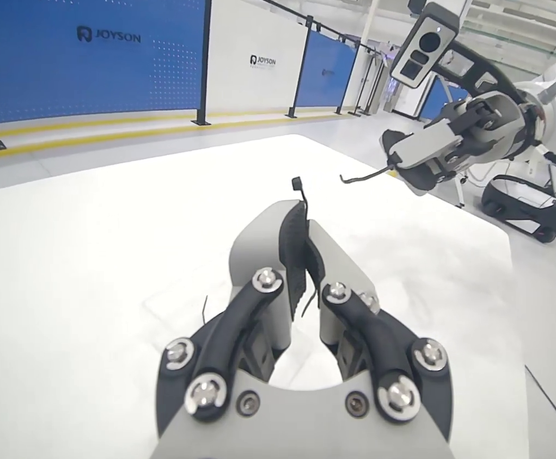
farther from camera: the point at 123,198 or the point at 418,297? Return JSON. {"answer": "point at 123,198"}
Tell me the distance between the camera and the point at 112,54. (in centimeters) Return JSON. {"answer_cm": 158.8}
Estimate how far from the lens the point at 483,448 is. (in centimeters) Return JSON. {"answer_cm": 18.3}
Which one is closer up, the point at 188,255 or the point at 73,113? Return JSON. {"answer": "point at 188,255"}
